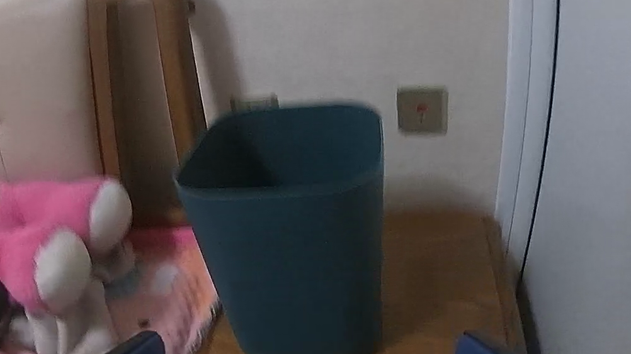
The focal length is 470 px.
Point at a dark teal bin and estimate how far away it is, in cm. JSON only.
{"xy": [286, 205], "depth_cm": 43.3}
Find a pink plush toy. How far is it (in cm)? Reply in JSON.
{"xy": [34, 236], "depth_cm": 56.1}
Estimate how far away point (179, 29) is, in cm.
64.5
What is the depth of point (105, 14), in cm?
63.2
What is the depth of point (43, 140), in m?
0.734
